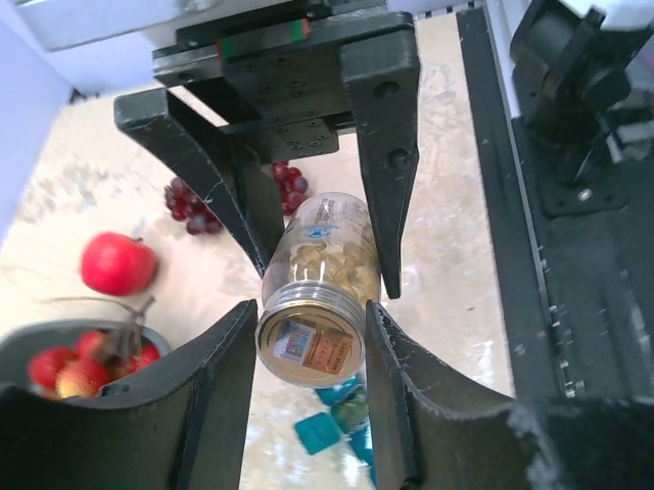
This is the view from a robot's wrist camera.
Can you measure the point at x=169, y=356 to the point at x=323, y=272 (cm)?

6.9 cm

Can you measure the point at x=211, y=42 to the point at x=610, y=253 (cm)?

36.7 cm

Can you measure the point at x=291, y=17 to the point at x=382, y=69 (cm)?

3.4 cm

